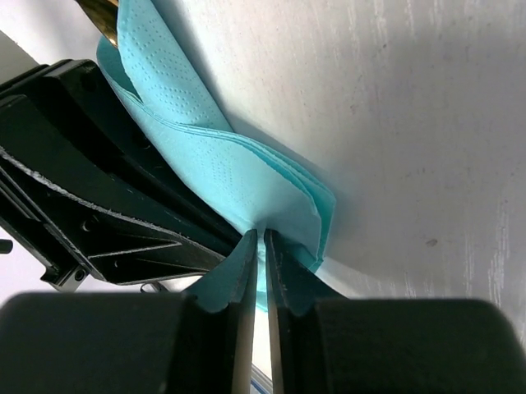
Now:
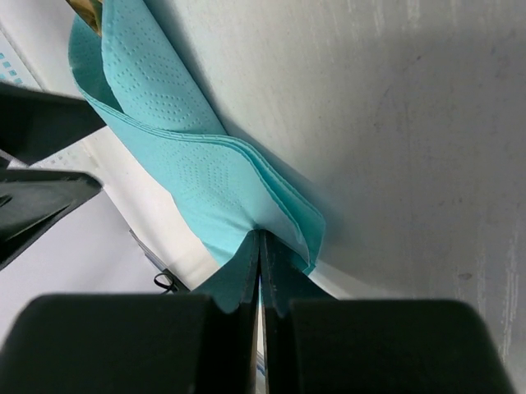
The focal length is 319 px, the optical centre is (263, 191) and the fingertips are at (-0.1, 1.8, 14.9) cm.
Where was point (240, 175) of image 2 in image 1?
[243, 170]
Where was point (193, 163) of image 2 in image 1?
[199, 156]
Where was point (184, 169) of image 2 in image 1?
[191, 161]
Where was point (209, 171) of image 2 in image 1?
[214, 165]
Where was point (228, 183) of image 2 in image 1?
[232, 179]
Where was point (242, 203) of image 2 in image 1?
[247, 199]
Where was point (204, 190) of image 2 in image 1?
[210, 184]
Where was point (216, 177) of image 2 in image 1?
[220, 172]
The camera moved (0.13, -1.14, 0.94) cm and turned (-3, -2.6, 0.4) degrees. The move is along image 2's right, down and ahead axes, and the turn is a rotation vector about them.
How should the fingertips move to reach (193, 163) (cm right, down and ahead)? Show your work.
Match in image 1: (199, 156)
Lens distortion: small
Without the rotation = (199, 156) rotated by (3, 2.6, -0.4) degrees = (213, 140)
Shift in y = 140 - 163 = -23 px
Pixels from centre = 140 - 191 = -51 px
Depth = (focal length * move down - pixels from centre * move ahead) / shift = (319 * (-1.14) - (-51) * 0.94) / (-23) = (-363.66 - (-47.94)) / (-23) = -315.72 / (-23) = 13.7 cm
Right of the camera = (x - centre x) * depth / focal length = (193 - 263) * 13.7 / 319 = -3.0 cm
Down from the camera = (y - centre y) * depth / focal length = (163 - 191) * 13.7 / 319 = -1.2 cm
Offset = (right, down, depth) - fingertips = (-3.0, -1.2, 13.7) - (-0.1, 1.8, 14.9) = (-2.9, -3.0, -1.2) cm
Would closing now pinch that exact spot? no
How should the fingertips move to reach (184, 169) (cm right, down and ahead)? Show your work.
Match in image 1: (191, 161)
Lens distortion: small
Without the rotation = (191, 161) rotated by (3, 2.6, -0.4) degrees = (205, 145)
Shift in y = 145 - 169 = -24 px
Pixels from centre = 145 - 191 = -46 px
Depth = (focal length * move down - pixels from centre * move ahead) / shift = (319 * (-1.14) - (-46) * 0.94) / (-24) = (-363.66 - (-43.24)) / (-24) = -320.42 / (-24) = 13.4 cm
Right of the camera = (x - centre x) * depth / focal length = (184 - 263) * 13.4 / 319 = -3.3 cm
Down from the camera = (y - centre y) * depth / focal length = (169 - 191) * 13.4 / 319 = -0.9 cm
Offset = (right, down, depth) - fingertips = (-3.3, -0.9, 13.4) - (-0.1, 1.8, 14.9) = (-3.2, -2.7, -1.5) cm
Would closing now pinch that exact spot? no
